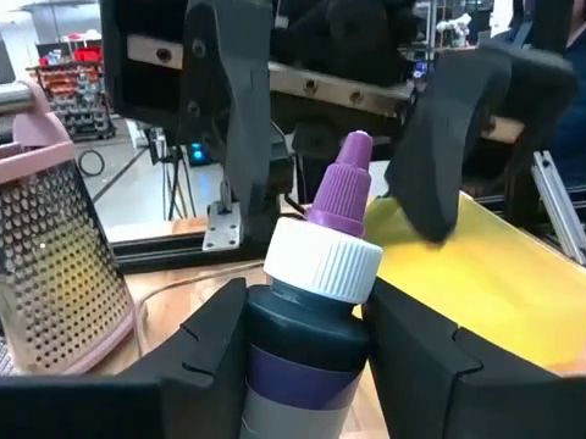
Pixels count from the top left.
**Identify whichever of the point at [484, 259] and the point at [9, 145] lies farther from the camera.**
It would be the point at [484, 259].

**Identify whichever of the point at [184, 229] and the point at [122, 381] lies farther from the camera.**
It would be the point at [184, 229].

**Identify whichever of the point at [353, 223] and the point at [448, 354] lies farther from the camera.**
It would be the point at [353, 223].

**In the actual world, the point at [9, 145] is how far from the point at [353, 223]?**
Around 36.9 centimeters, point to point.

